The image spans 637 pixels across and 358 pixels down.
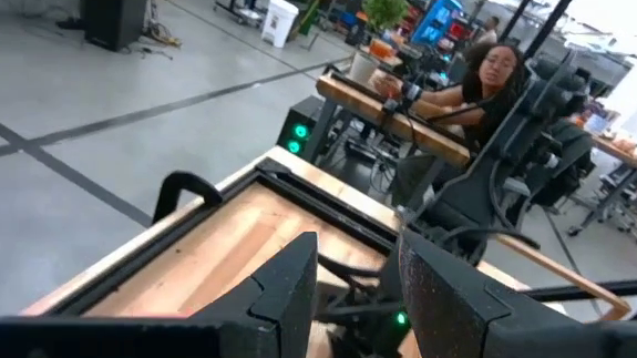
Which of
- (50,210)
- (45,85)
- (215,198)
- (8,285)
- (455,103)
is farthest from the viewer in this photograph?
(45,85)

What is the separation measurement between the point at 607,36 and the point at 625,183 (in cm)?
187.3

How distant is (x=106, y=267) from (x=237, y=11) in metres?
6.061

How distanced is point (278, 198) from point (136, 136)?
189.1 cm

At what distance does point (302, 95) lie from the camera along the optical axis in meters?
4.141

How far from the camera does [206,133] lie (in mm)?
2621

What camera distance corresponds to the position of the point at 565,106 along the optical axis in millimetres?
440

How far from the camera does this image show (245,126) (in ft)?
9.703

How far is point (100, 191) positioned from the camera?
1751 millimetres

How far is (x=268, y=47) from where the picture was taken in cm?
535.7

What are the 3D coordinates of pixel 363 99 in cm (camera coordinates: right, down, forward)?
(21.1, -36.9, 166.2)

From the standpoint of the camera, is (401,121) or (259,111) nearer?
(401,121)

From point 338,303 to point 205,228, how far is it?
27.6cm

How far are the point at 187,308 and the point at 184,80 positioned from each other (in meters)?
3.166

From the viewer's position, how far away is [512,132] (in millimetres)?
430

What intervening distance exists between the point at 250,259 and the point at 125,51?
3.381m

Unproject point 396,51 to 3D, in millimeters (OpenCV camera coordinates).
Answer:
(424, -695, 1952)

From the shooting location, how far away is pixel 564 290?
59.7 cm

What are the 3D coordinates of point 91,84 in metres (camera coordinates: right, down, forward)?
(-1.585, -0.658, 2.551)

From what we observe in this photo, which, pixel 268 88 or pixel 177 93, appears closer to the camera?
pixel 177 93

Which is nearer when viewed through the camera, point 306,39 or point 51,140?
point 51,140

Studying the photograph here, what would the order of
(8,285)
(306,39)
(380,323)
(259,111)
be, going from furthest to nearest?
(306,39), (259,111), (8,285), (380,323)

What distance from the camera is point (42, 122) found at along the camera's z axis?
2.009 m
